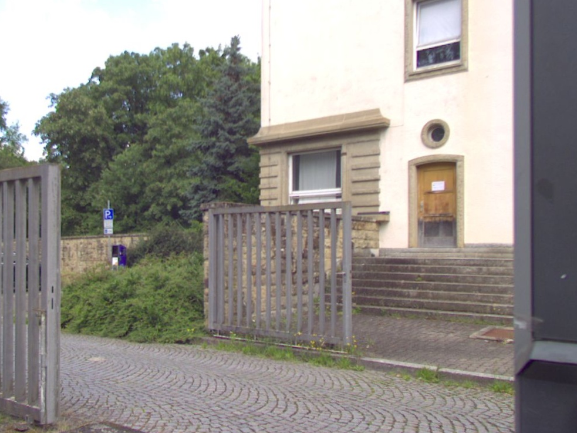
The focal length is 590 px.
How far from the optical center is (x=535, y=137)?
14428mm

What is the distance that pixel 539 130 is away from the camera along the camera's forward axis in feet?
47.3

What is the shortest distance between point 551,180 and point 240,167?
42.5 ft

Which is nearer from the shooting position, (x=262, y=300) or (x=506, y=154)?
(x=262, y=300)

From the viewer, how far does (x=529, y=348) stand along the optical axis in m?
9.32

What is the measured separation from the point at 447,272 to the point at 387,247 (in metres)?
3.13

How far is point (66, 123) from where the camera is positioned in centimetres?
4712

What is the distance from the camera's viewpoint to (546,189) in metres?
14.5

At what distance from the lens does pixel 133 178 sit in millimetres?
40214

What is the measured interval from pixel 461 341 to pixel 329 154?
8946mm

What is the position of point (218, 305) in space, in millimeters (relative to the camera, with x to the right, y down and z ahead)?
(-1257, 1548, 10343)

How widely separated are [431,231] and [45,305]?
1258cm

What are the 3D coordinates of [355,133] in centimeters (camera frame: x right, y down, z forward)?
(174, -219, 1676)

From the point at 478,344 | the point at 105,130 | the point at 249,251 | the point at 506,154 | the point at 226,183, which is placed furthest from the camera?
the point at 105,130

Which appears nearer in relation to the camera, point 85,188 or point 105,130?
point 105,130

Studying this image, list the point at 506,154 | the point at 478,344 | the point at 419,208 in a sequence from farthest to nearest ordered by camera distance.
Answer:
the point at 419,208 → the point at 506,154 → the point at 478,344

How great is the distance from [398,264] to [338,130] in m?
4.45

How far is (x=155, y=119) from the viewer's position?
47517mm

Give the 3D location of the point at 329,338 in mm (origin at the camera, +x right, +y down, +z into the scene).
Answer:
(571, 1776, 9014)

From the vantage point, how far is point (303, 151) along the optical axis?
17676 mm

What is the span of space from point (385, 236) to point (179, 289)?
266 inches

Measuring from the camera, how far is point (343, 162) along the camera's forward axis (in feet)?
55.4

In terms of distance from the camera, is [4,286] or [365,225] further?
[365,225]
